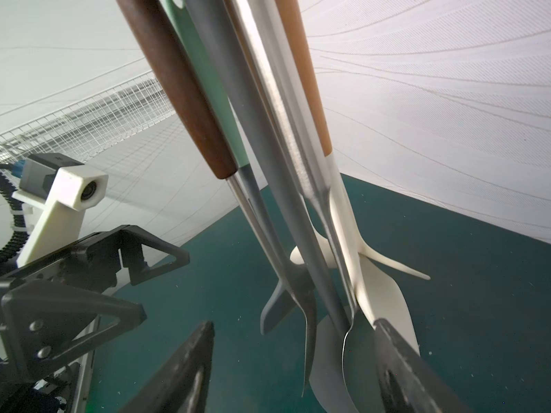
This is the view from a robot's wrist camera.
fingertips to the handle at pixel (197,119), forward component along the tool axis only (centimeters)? 8.6 cm
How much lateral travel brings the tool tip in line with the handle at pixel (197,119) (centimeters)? 5.8 cm left
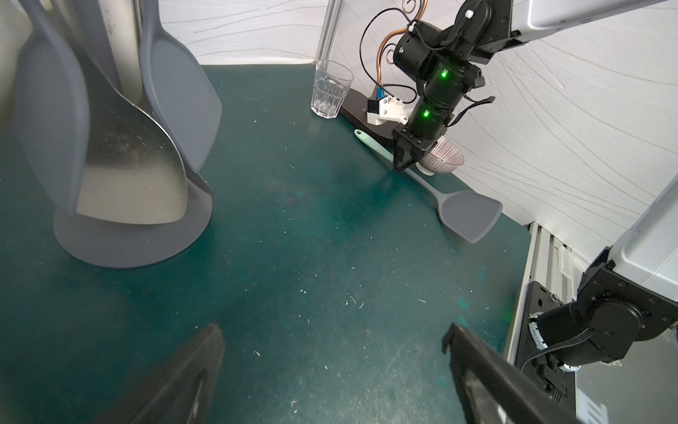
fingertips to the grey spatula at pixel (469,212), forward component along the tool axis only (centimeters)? 32.0 cm
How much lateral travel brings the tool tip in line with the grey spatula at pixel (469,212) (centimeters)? 24.7 cm right
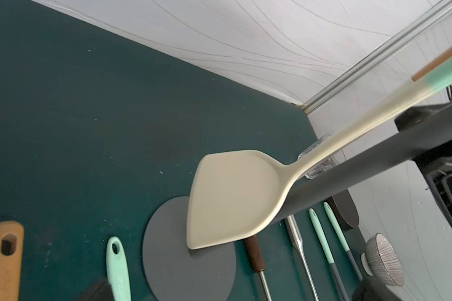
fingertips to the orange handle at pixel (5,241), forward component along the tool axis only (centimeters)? 9.2 cm
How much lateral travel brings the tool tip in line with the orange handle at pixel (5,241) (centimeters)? 18.8 cm left
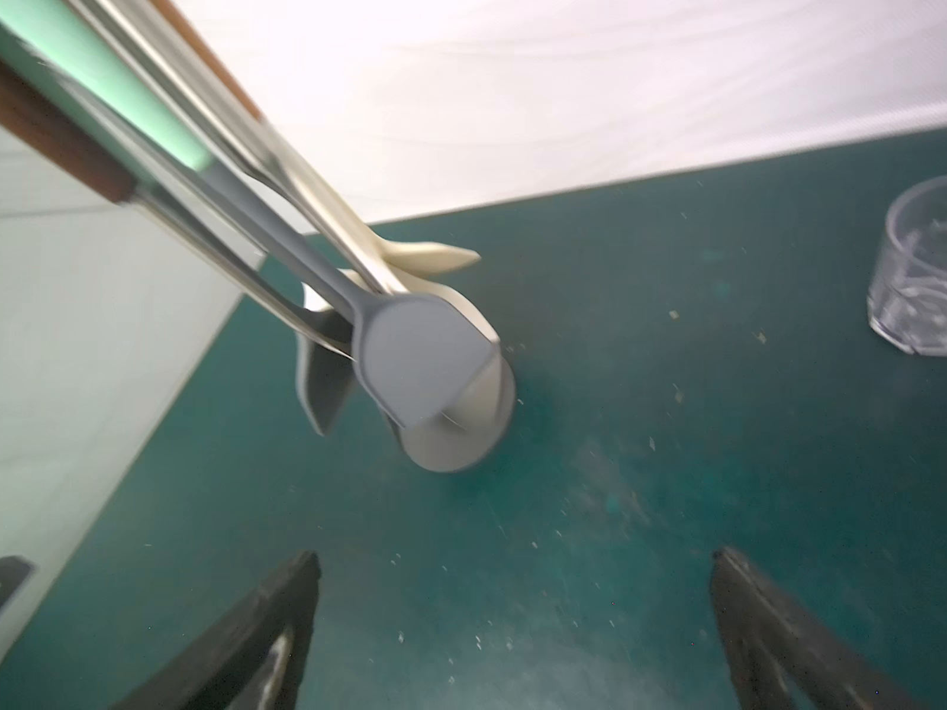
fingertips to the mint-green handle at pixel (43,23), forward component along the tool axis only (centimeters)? 11.6 cm
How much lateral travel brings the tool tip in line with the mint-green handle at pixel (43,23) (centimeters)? 17.3 cm left
